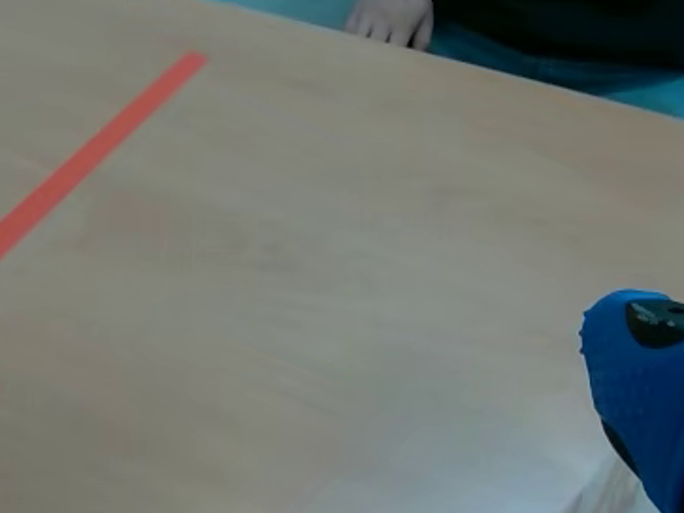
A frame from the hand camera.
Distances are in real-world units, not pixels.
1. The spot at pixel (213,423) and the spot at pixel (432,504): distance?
10.9 cm
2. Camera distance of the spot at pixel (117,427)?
34.2 cm
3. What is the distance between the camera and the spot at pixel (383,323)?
40.6 cm
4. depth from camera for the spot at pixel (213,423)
34.9 cm
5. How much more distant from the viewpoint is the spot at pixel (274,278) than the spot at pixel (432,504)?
9.5 cm
